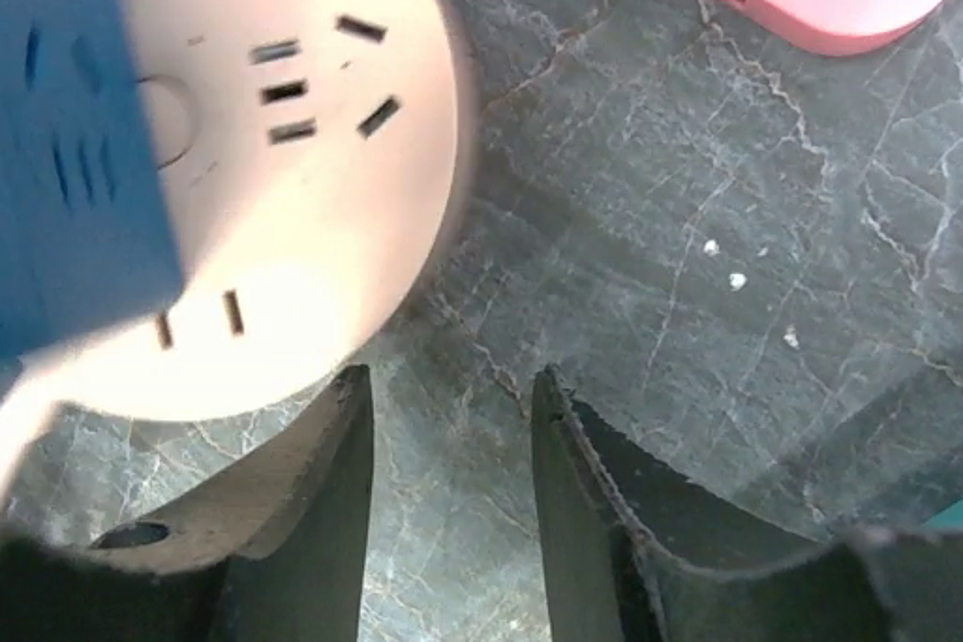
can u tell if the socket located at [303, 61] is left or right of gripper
The answer is left.

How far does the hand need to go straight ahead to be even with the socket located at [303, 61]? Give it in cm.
3.3cm.

